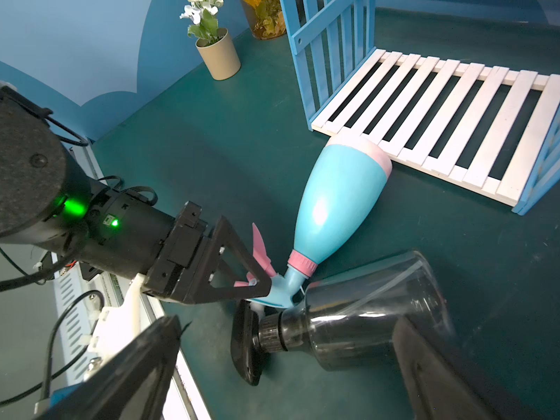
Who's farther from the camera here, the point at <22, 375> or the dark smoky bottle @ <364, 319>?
the point at <22, 375>
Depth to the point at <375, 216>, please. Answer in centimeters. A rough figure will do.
30 centimeters or so.
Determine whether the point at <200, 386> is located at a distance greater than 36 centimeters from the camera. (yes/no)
No.
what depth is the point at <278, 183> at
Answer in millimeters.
The point at <278, 183> sits about 368 millimeters away.
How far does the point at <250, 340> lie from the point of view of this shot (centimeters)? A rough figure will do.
About 23 centimeters from the camera.
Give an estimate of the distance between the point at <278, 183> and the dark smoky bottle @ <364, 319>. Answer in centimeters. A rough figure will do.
That's roughly 23 centimeters.
